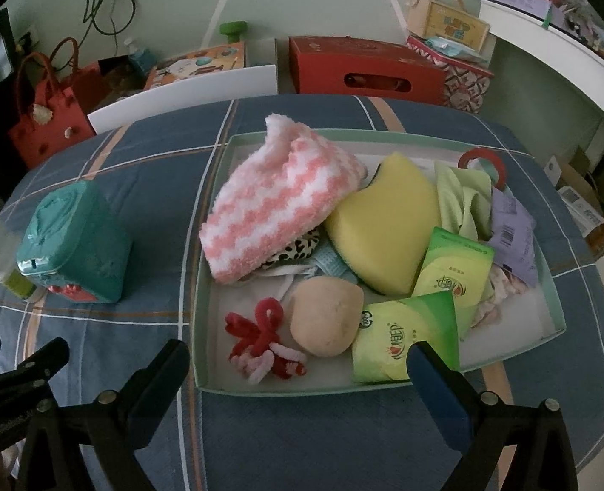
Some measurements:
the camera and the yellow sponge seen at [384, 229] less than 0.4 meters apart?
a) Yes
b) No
a
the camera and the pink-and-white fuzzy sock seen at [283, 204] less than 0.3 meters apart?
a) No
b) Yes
b
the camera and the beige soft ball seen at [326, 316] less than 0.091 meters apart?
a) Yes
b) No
b
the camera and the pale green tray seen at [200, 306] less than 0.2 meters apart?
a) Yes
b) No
a
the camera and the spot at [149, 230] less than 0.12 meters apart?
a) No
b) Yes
a
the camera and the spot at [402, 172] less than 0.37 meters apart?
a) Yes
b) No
a
